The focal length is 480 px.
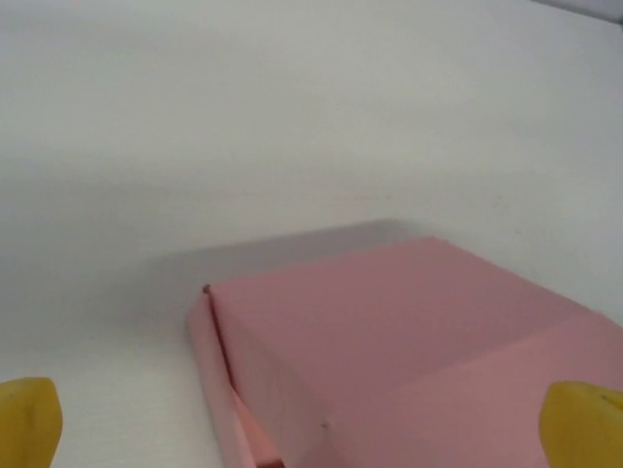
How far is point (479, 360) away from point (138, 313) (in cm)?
16.2

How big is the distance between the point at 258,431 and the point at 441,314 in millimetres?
104

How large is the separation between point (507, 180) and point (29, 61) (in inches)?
14.35

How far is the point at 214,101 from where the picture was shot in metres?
0.319

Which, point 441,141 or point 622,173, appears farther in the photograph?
point 622,173

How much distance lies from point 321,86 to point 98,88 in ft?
0.531

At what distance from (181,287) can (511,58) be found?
0.423 metres

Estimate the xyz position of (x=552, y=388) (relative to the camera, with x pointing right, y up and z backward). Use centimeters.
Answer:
(4.6, -2.9, -9.3)

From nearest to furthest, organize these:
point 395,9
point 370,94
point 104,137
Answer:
point 104,137 < point 370,94 < point 395,9

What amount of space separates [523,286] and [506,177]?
0.641ft

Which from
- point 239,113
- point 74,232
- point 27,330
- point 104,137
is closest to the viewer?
point 27,330

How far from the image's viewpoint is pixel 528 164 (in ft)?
1.421

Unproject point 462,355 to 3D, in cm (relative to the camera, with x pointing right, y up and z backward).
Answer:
(5.6, -4.5, -18.1)

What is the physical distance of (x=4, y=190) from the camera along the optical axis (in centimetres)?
23.8

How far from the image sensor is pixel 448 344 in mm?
189

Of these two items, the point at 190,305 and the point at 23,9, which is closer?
the point at 190,305

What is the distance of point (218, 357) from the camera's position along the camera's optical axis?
0.225 m

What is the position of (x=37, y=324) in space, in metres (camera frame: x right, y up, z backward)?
(-0.129, -0.042, -0.220)

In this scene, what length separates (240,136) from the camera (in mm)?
315

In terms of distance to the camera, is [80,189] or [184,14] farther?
[184,14]

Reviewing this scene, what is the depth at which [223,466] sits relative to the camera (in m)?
0.229

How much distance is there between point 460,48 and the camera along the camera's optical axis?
1.536 feet

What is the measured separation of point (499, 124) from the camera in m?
0.442
